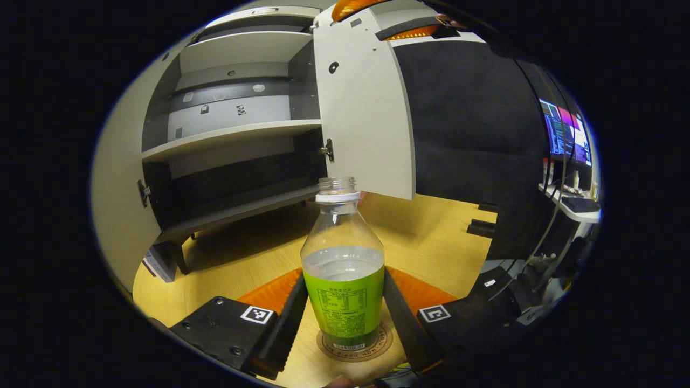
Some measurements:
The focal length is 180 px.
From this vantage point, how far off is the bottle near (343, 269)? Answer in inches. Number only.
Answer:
3.8
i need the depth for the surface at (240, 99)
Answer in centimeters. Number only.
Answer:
45.3
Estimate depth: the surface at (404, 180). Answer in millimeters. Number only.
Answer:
268
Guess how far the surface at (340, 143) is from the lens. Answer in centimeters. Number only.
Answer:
37.4
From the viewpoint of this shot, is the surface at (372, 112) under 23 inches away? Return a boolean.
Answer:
true
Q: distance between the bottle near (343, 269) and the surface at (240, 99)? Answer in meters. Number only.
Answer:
0.690
